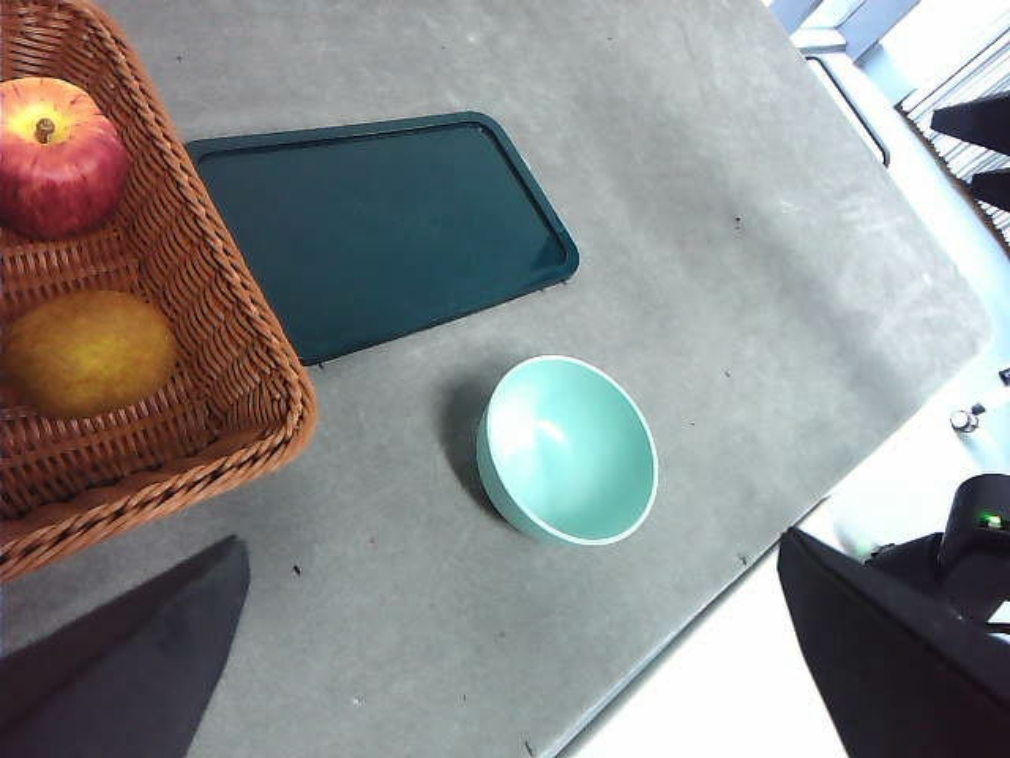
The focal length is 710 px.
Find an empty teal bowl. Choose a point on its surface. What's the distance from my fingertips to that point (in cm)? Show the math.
Where the fingertips would meet: at (522, 552), depth ~ 12.3 cm
Empty teal bowl: at (568, 450), depth ~ 48.4 cm
Forward = object depth - fingertip depth = 48.4 - 12.3 = 36.1 cm
Right of the fingertips ~ 3.4 cm
Down from the fingertips ~ 1.8 cm
Straight-line distance = sqrt(forward**2 + right**2 + down**2) = sqrt(36.1**2 + 3.4**2 + 1.8**2) = 36.3 cm
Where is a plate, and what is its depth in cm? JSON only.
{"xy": [371, 221], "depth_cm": 49.4}
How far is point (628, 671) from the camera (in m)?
0.44
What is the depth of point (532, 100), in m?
0.64
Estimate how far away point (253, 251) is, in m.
0.44
